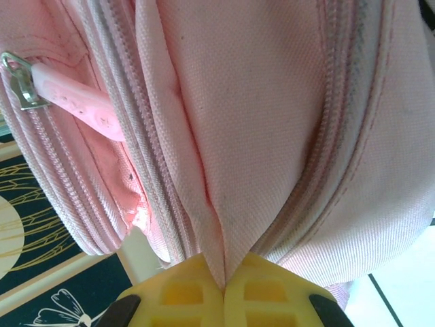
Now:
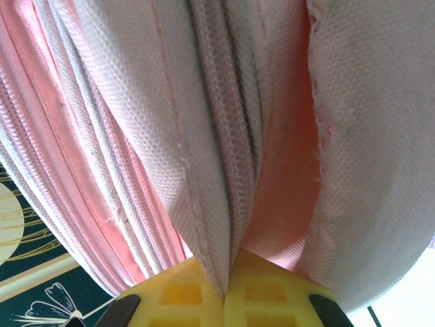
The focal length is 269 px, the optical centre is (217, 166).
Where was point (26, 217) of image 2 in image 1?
[25, 226]
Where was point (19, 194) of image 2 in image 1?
[17, 203]
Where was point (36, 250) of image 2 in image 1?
[38, 258]
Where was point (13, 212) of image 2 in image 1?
[12, 222]
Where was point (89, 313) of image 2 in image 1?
[97, 316]
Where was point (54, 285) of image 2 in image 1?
[60, 291]
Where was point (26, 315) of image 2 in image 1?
[34, 323]
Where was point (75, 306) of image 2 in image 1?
[82, 310]
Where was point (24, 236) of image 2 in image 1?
[25, 245]
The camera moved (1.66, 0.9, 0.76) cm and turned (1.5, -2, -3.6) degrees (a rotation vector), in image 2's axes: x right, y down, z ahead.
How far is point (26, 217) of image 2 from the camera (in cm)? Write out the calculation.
Match in image 1: (25, 226)
Lens distortion: small
Corrected for the turn = (25, 226) rotated by (-1.5, 2, 3.6) degrees = (34, 220)
Parallax in x = 34 - 26 = 8 px, too small to triangulate
Estimated depth: about 67.5 cm
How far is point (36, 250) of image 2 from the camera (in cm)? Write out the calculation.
Match in image 1: (38, 258)
Lens distortion: small
Corrected for the turn = (38, 258) rotated by (-1.5, 2, 3.6) degrees = (44, 253)
Parallax in x = 44 - 36 = 8 px, too small to triangulate
Estimated depth: about 66.1 cm
